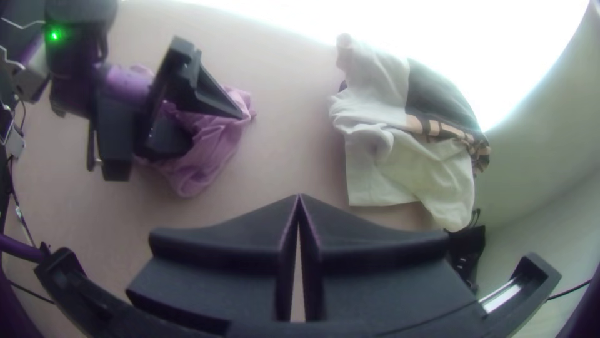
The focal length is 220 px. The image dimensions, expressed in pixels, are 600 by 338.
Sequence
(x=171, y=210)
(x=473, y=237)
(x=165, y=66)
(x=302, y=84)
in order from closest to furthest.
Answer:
1. (x=165, y=66)
2. (x=171, y=210)
3. (x=302, y=84)
4. (x=473, y=237)

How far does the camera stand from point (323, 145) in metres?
0.34

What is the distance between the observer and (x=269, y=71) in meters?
0.40

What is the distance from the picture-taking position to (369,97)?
0.32 metres

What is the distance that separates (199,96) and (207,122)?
67mm

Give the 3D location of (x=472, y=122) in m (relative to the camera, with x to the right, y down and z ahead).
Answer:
(0.291, -0.035, 0.276)

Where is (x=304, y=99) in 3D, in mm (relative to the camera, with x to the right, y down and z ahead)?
(7, -78, 378)

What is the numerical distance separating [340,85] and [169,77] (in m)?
0.31

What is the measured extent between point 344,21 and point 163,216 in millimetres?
652

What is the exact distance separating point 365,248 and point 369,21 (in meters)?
0.65

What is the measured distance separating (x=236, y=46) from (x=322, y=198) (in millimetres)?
359

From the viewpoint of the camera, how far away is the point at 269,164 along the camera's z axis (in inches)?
11.85

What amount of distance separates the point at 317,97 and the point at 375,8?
36.4 cm

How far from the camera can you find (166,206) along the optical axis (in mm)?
235

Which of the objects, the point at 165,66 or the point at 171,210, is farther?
the point at 171,210

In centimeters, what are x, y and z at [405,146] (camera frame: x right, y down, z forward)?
(14.5, 0.4, 27.3)

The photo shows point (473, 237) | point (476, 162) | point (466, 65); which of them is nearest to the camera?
point (476, 162)

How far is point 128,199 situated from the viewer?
8.73 inches

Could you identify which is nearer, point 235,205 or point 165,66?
point 165,66

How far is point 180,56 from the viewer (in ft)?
0.43

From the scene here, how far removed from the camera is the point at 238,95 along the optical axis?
0.32 meters

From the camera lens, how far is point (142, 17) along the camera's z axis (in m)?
0.44

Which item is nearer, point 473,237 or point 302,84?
point 302,84
